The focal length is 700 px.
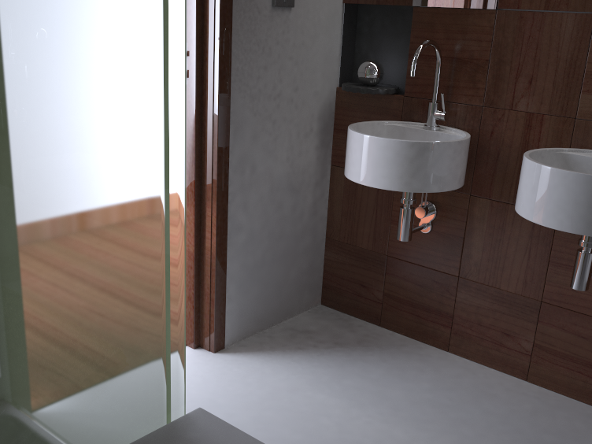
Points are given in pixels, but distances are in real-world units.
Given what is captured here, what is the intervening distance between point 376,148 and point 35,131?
1.41 m

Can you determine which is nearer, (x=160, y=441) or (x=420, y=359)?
(x=160, y=441)

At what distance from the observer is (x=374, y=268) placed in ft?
9.48

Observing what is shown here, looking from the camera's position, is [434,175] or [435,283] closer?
[434,175]

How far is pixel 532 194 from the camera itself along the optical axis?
79.3 inches

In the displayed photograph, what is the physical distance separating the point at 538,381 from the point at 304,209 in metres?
1.10

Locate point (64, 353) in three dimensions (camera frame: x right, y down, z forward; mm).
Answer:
(-392, 223, 1159)

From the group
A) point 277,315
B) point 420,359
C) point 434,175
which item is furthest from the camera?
point 277,315

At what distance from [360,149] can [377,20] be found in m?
0.73

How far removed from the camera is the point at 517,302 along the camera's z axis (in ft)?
8.26

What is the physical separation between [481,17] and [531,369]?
1.25m

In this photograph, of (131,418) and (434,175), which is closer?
(131,418)

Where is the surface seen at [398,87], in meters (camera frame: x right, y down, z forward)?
(0.39, -0.51, 2.71)

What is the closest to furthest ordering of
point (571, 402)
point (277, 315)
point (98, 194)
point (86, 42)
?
point (86, 42), point (98, 194), point (571, 402), point (277, 315)

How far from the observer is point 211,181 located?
2437 mm

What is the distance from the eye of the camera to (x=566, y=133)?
2303 mm

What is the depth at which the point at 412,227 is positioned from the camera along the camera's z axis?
256 cm

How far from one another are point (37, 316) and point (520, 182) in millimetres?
1489

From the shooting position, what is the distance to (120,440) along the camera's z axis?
1305mm

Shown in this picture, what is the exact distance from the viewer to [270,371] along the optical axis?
8.25ft

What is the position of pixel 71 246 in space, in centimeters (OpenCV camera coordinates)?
(-37, 4, 112)

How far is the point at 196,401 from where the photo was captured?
7.50ft

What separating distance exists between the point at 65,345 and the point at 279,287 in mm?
1723
